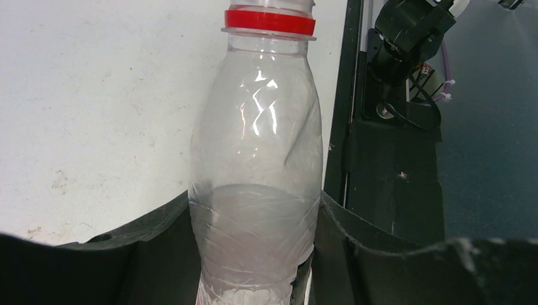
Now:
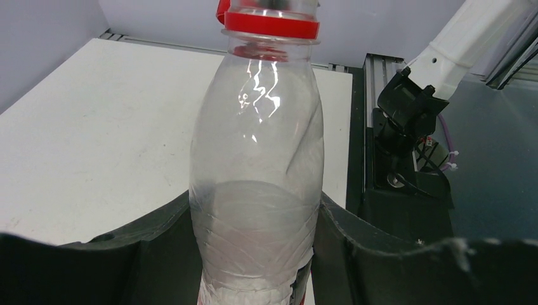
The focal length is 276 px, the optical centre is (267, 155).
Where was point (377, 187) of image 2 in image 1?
[365, 118]
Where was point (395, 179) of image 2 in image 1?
[385, 110]
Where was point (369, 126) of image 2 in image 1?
[362, 49]
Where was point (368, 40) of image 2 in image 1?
out of view
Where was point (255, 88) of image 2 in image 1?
moved
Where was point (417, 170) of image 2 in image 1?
[408, 100]
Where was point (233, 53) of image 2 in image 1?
moved
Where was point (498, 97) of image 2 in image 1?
[509, 18]
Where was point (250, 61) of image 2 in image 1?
moved
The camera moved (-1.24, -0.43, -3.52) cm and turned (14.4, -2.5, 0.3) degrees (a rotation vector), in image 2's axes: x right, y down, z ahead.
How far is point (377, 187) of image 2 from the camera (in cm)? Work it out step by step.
Match in image 1: (365, 118)
Lens distortion: small
With the camera's turn undone = (365, 118) rotated by (-14.4, 2.5, -0.3) degrees = (379, 187)
Shift in x = 379 - 377 = 2 px, too small to triangulate
Depth by eye ~ 45.8 cm
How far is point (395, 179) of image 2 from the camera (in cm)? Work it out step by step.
Match in image 1: (385, 110)
Lens distortion: small
With the camera's turn undone = (385, 110) rotated by (-14.4, 2.5, -0.3) degrees = (398, 179)
Shift in x = 398 - 395 = 3 px, too small to triangulate
Depth by eye ~ 46.5 cm
